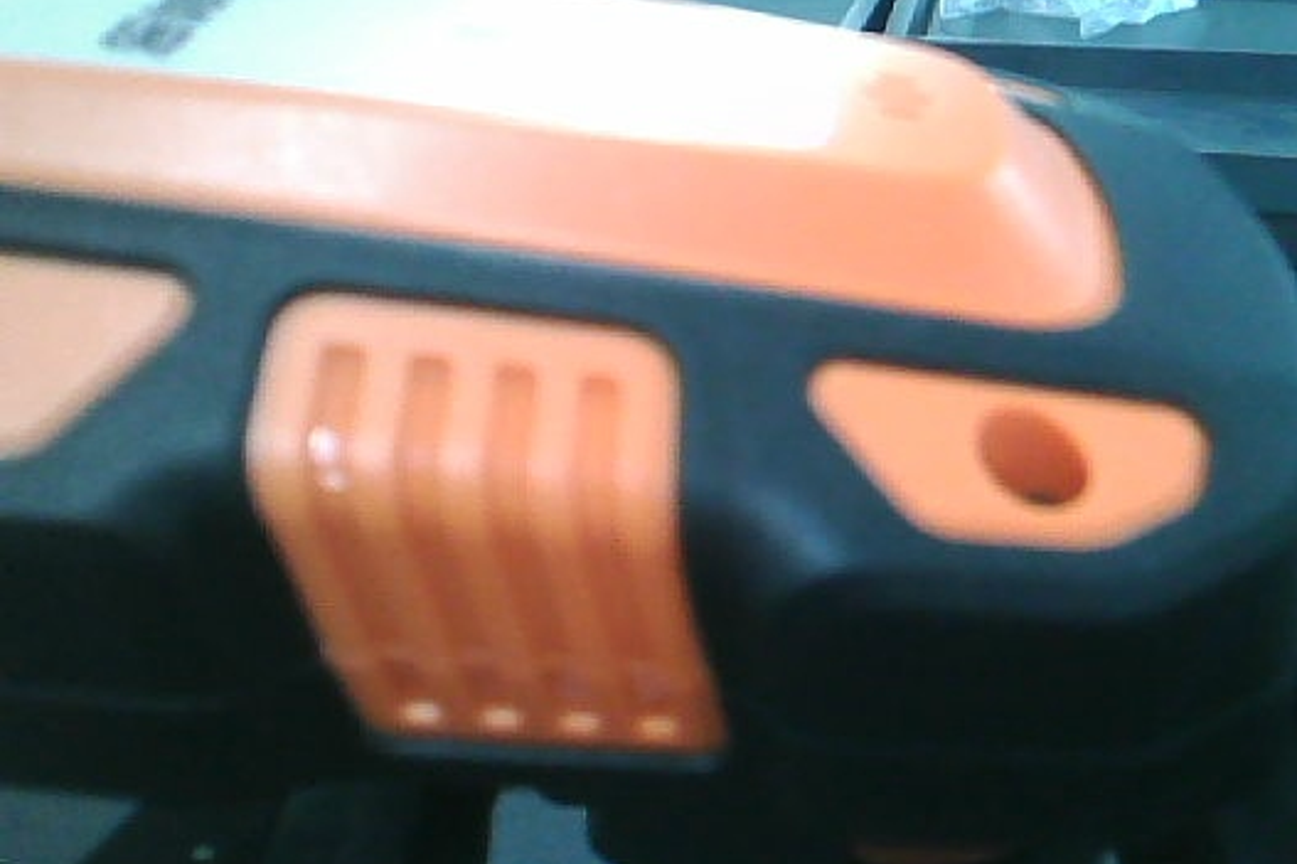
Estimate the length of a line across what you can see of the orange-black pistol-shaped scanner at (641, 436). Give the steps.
Actual size ≈ 5.2 cm
Opposite edges: (615, 788), (674, 5)
Apparent size = √((674 - 615)² + (788 - 5)²) = 785 px
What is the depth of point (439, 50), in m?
0.08
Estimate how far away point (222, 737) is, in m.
0.06
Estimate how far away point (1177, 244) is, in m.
0.07
